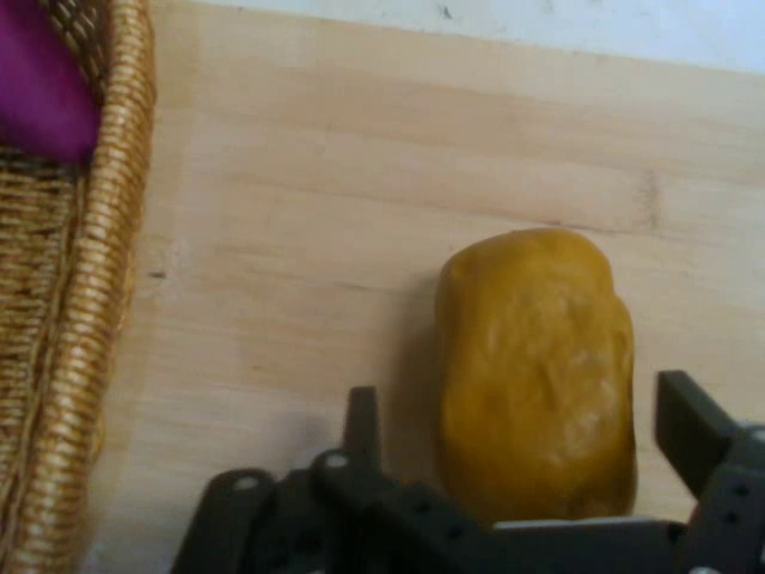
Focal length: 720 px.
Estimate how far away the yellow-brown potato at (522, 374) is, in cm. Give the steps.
True size ≈ 4.5 cm
Edge pixels: (442, 377), (631, 372)
Size in the image = √((631 - 442)² + (377 - 372)²) = 189 px
Distance from the camera = focal length × true size / size in the image = 720 × 4.5 / 189 = 17.1 cm
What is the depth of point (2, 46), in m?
0.217
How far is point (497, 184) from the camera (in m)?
0.252
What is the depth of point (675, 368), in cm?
23.3
